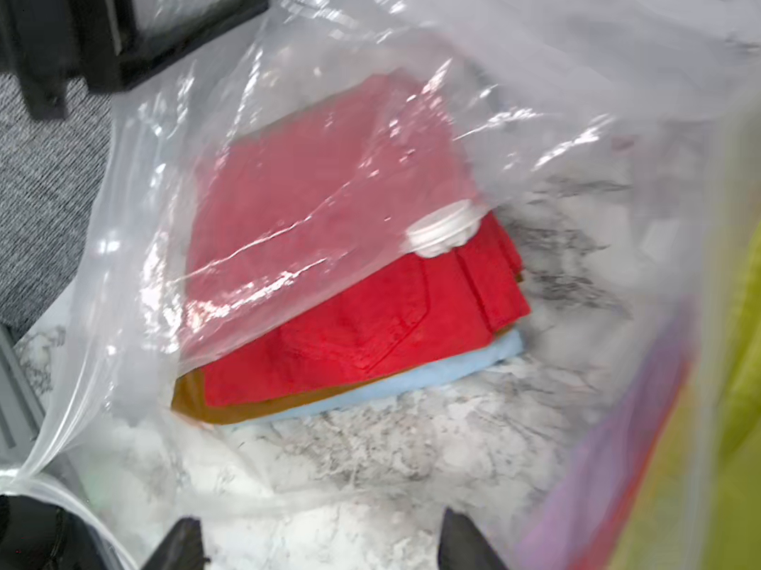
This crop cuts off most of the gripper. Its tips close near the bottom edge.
**Question:** does the white valve fall within 400 millimetres of gripper tips
(A) Yes (B) No
**Answer:** (A) Yes

